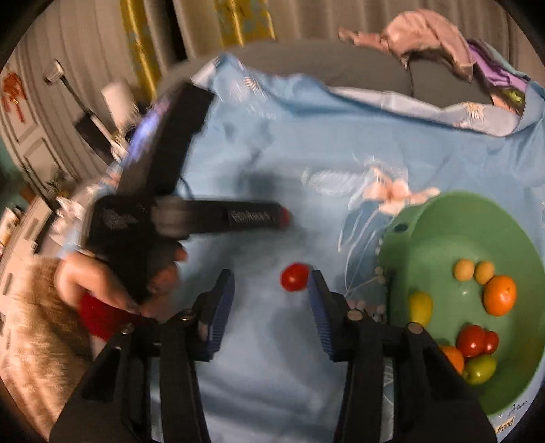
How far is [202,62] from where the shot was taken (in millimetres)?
470

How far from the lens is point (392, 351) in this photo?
0.208 ft

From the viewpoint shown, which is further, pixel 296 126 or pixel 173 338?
pixel 296 126

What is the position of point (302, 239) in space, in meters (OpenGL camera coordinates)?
(0.032, -0.018, -0.229)

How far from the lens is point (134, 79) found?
810mm

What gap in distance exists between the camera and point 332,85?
0.40 m

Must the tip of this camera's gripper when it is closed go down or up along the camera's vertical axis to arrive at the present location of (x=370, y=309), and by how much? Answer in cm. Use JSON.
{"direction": "down", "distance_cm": 3.1}

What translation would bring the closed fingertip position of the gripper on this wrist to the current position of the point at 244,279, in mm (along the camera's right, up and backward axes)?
(-31, -22, -79)

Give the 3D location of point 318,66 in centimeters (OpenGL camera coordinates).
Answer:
(10.7, 37.0, -38.5)

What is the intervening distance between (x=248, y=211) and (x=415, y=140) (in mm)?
390

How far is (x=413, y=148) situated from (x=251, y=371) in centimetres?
41.1

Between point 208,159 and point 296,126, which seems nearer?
point 208,159

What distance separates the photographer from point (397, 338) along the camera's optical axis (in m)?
0.07

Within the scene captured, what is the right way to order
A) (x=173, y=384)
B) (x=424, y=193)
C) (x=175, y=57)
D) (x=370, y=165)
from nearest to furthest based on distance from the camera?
(x=173, y=384) < (x=424, y=193) < (x=370, y=165) < (x=175, y=57)

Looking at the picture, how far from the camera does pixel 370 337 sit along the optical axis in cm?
6.3

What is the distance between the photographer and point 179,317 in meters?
0.07

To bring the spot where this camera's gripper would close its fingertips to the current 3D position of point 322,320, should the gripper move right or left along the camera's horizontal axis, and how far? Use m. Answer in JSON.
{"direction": "right", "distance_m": 0.021}

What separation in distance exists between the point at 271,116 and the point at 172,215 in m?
0.46

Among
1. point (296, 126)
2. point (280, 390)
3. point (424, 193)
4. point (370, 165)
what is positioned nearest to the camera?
point (280, 390)

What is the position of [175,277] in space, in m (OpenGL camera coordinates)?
(-0.066, -0.037, -0.128)

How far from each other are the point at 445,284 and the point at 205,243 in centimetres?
28.0

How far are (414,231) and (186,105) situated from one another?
174mm

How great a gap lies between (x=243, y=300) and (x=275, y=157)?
0.23 meters

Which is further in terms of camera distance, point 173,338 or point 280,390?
point 280,390

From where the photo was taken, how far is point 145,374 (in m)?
0.06

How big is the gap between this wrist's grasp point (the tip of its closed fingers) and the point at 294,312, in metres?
0.07

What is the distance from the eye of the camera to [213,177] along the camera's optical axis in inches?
11.41
